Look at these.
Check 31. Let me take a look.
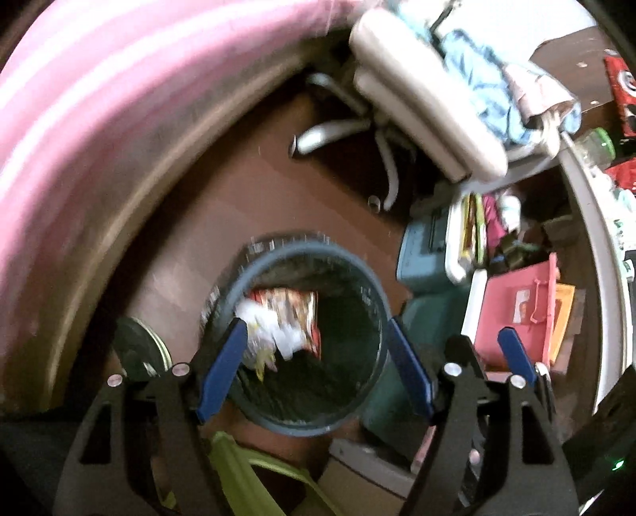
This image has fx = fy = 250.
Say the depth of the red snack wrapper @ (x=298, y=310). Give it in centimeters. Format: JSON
{"estimate_cm": 49.6}

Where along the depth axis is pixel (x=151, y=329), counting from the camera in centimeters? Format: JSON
{"estimate_cm": 43.3}

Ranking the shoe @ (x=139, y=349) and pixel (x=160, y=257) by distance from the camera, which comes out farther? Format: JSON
{"estimate": "pixel (x=160, y=257)"}

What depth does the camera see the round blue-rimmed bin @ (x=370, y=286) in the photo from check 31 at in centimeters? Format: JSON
{"estimate_cm": 38.0}

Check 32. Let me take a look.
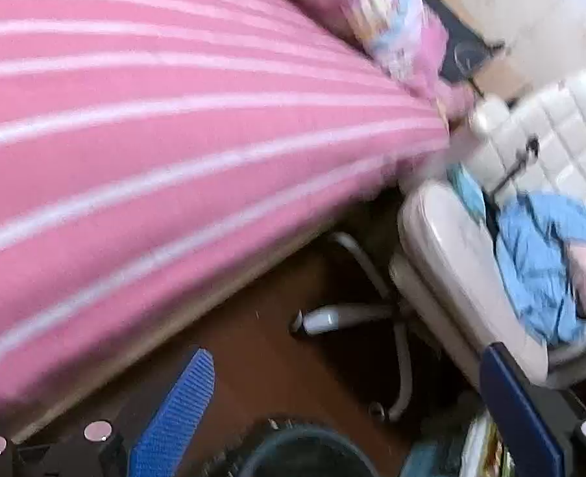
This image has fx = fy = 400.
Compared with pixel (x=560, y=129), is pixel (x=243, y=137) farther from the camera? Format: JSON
{"estimate": false}

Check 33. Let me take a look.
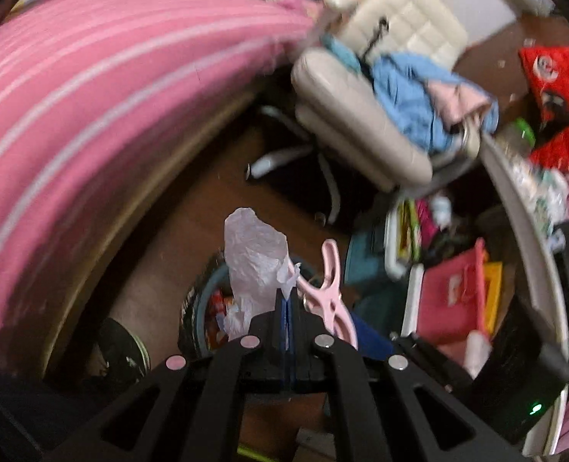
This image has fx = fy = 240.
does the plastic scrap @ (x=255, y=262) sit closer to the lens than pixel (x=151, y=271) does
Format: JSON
{"estimate": true}

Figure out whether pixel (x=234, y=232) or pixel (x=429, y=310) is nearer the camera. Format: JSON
{"estimate": "pixel (x=234, y=232)"}

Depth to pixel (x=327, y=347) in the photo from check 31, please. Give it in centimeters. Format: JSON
{"estimate_cm": 46.9}

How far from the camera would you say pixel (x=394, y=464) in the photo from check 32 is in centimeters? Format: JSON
{"estimate_cm": 95.5}

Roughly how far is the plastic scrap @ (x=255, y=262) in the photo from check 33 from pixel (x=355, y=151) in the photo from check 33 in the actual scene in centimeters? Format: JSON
{"estimate_cm": 54.4}

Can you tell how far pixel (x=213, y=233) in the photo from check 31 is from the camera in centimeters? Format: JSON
{"estimate_cm": 56.0}

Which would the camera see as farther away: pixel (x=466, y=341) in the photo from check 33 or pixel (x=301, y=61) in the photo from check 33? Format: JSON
{"estimate": "pixel (x=301, y=61) in the photo from check 33"}

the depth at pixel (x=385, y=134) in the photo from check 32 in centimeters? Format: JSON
{"estimate_cm": 73.2}

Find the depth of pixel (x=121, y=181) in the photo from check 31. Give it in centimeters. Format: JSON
{"estimate_cm": 20.0}

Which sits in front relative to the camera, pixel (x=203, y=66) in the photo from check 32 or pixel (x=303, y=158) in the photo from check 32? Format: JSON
{"estimate": "pixel (x=203, y=66) in the photo from check 32"}

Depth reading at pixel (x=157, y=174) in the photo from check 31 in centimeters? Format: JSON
{"estimate_cm": 28.0}

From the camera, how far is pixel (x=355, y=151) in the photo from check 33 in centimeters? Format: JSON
{"estimate_cm": 58.0}

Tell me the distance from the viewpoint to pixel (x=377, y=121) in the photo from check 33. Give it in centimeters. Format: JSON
{"estimate_cm": 51.5}

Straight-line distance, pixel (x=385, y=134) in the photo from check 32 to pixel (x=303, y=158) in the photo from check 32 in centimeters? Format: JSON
{"estimate_cm": 29.5}

